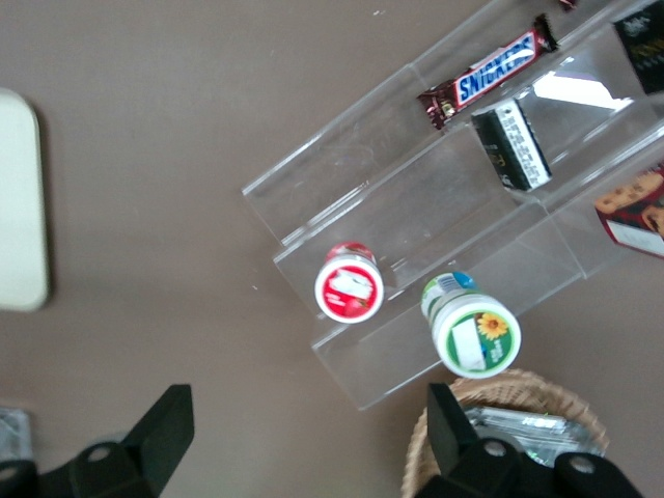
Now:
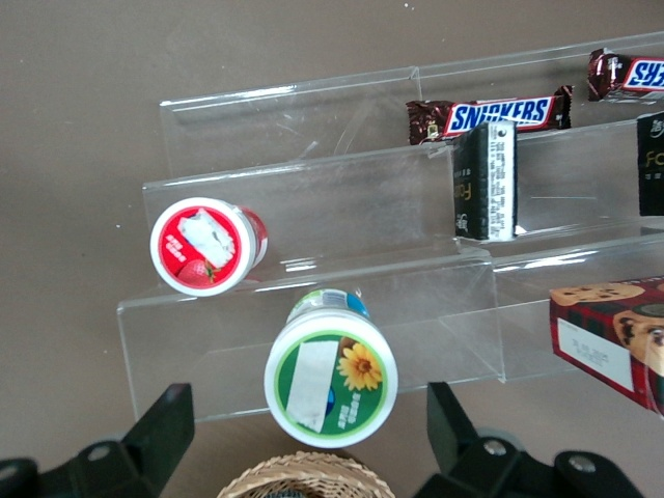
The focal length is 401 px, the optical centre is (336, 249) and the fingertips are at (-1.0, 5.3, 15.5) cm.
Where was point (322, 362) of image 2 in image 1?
[469, 333]
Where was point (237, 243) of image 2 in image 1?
[370, 279]
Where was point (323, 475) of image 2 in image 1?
[484, 387]
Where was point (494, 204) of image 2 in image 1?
[525, 162]
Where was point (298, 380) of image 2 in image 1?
[460, 348]
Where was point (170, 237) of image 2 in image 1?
[328, 294]
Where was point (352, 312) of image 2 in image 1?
[470, 294]
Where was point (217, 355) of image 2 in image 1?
[386, 347]
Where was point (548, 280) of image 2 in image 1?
[590, 190]
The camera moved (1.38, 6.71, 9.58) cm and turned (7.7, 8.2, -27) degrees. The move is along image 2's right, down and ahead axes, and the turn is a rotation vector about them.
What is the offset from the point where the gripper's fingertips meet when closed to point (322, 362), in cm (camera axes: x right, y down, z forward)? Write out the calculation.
Same point in image 1: (469, 333)
Lens distortion: small
Corrected for the turn = (469, 333) rotated by (-7.7, -8.2, 27) degrees = (349, 426)
Shift in y = 426 - 362 = 64 px
Pixels from centre = 426 - 249 = 177 px
Depth = (focal length · move down - pixels from centre · move ahead) / shift = (401 · 6.71 - 177 · 9.58) / 64 = (2690.71 - 1695.66) / 64 = 995.05 / 64 = 15.5 cm
Right of the camera = (x - centre x) · depth / focal length = (322 - 336) · 15.5 / 401 = -0.5 cm
Down from the camera = (y - centre y) · depth / focal length = (362 - 249) · 15.5 / 401 = 4.4 cm
Offset = (right, down, depth) - fingertips = (-0.5, 4.4, 15.5) - (-1.0, 5.3, 15.5) = (0.5, -0.9, 0.0) cm
Between the fingers? yes
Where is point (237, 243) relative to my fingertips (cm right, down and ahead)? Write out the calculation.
Same point in image 1: (370, 279)
Lens distortion: small
Corrected for the turn = (370, 279) rotated by (-7.7, -8.2, 27) degrees = (284, 331)
Shift in y = 331 - 243 = 88 px
Pixels from centre = 331 - 249 = 82 px
Depth = (focal length · move down - pixels from centre · move ahead) / shift = (401 · 6.71 - 82 · 9.58) / 88 = (2690.71 - 785.56) / 88 = 1905.15 / 88 = 21.6 cm
Right of the camera = (x - centre x) · depth / focal length = (237 - 336) · 21.6 / 401 = -5.3 cm
Down from the camera = (y - centre y) · depth / focal length = (243 - 249) · 21.6 / 401 = -0.3 cm
Offset = (right, down, depth) - fingertips = (-5.3, -0.3, 21.6) - (-1.0, 5.3, 15.5) = (-4.3, -5.6, 6.1) cm
Between the fingers? no
